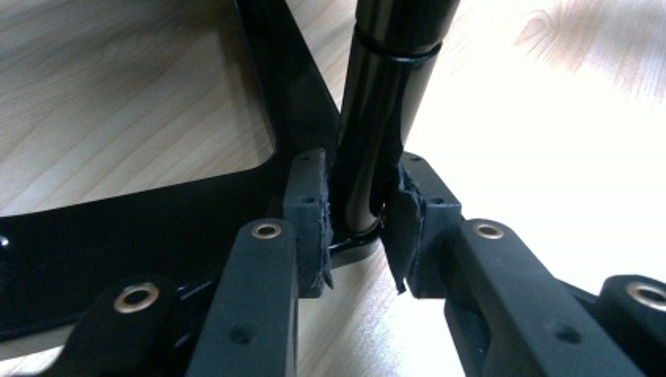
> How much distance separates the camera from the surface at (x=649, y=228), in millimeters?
137
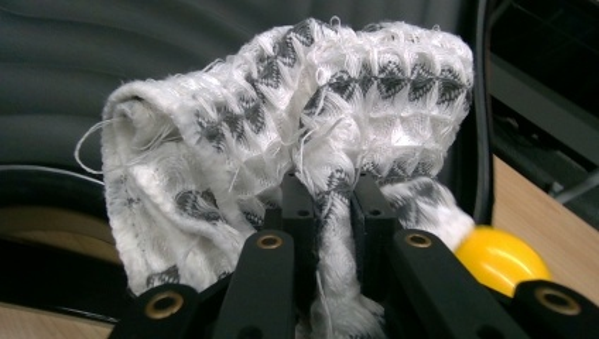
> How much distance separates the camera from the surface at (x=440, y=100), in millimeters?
117
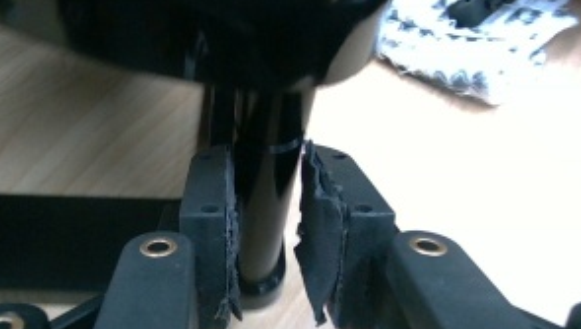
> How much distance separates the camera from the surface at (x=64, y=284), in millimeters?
126
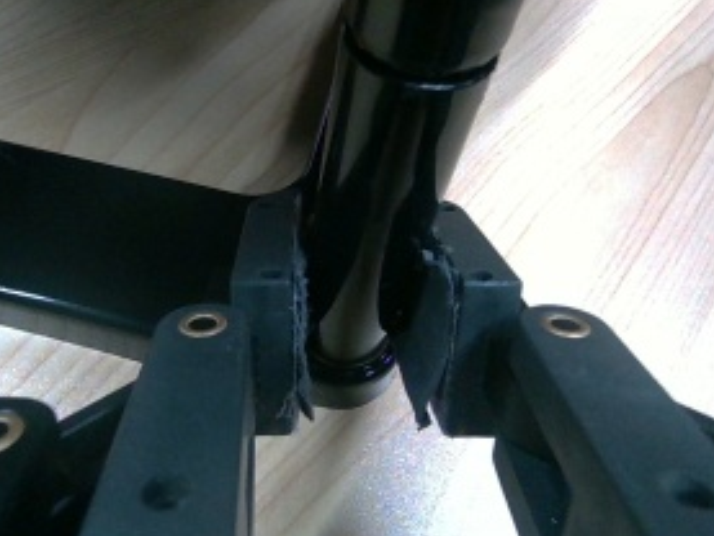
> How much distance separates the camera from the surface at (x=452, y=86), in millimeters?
67
